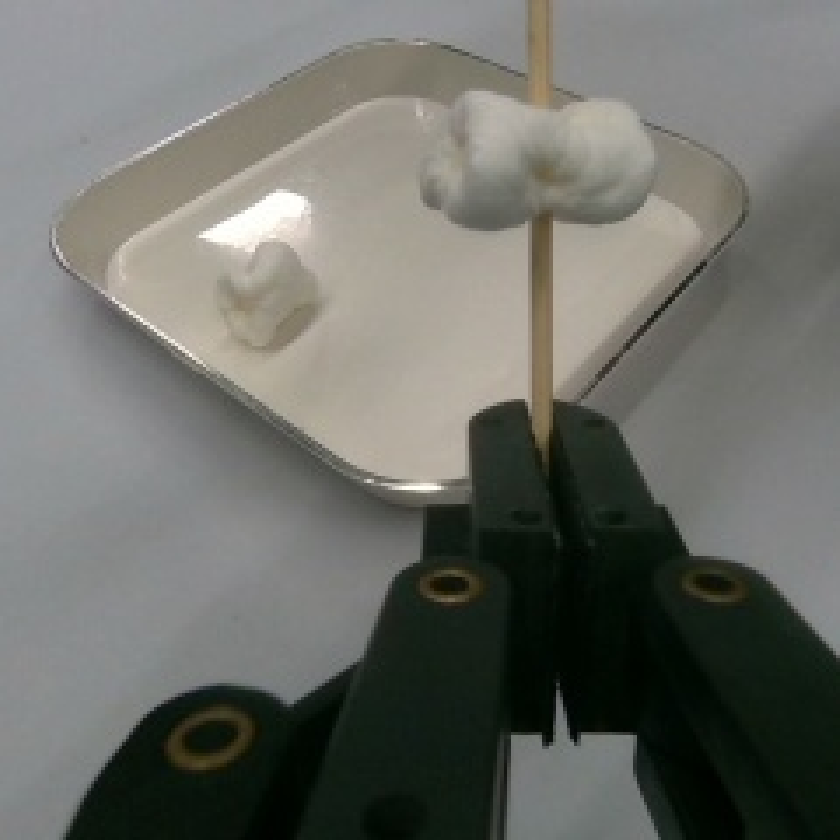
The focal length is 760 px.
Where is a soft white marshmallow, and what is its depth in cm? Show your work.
Position in the image: (267, 288)
Edges: (227, 324), (299, 263)
Size in the image = sqrt((299 - 227)^2 + (324 - 263)^2) = 94 px
Physical size: about 2.3 cm
Depth = focal length * physical size / size in the image = 760 * 2.3 / 94 = 18.6 cm
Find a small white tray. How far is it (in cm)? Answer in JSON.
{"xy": [292, 166], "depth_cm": 24.5}
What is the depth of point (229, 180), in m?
0.24
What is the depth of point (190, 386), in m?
0.19
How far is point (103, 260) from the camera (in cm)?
21.2
